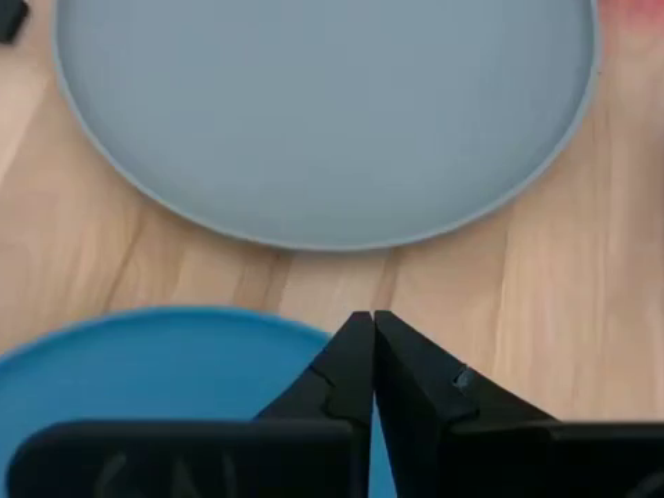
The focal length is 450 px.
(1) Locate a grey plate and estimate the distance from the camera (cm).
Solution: (325,111), 21.2 cm
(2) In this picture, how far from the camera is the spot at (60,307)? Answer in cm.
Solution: about 18.8 cm
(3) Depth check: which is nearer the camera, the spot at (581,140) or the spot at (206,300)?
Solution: the spot at (206,300)
